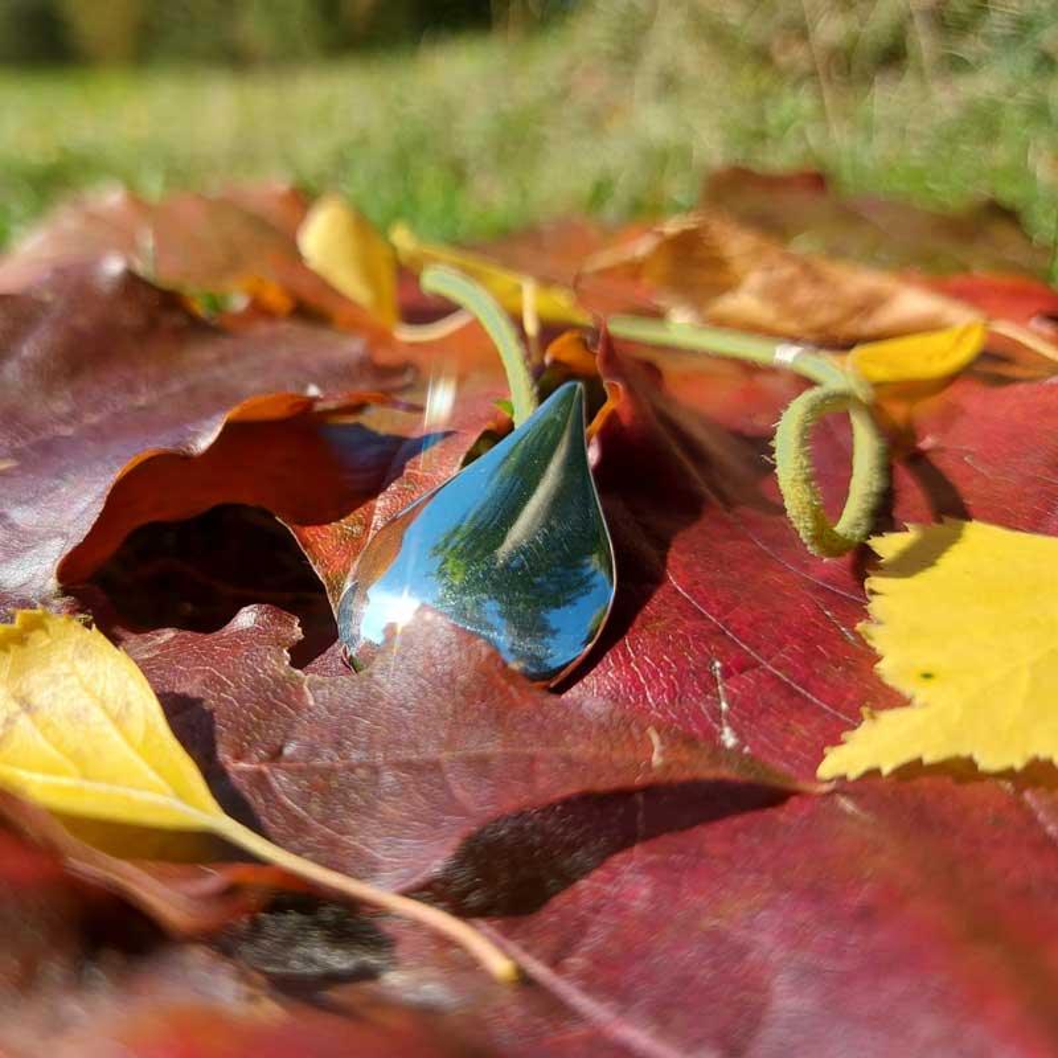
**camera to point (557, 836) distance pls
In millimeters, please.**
Depth: 114 mm.

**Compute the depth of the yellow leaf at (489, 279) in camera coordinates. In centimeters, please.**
The yellow leaf at (489, 279) sits about 20.5 cm away.

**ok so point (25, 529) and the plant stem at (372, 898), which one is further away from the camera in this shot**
It would be point (25, 529).

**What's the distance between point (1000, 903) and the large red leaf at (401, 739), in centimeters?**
Approximately 3.8 cm.

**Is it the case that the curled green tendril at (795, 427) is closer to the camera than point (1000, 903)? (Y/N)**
N

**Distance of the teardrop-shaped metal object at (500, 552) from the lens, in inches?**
Estimated at 5.3 in.

